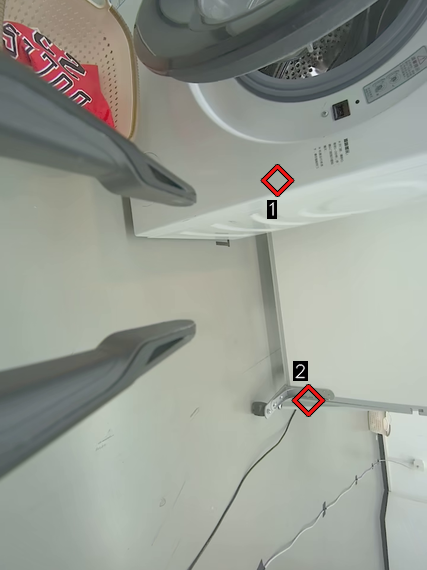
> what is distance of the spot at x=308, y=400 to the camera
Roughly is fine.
about 1.07 m
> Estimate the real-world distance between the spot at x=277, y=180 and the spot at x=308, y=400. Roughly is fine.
about 0.88 m
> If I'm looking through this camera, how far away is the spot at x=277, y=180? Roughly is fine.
about 0.42 m
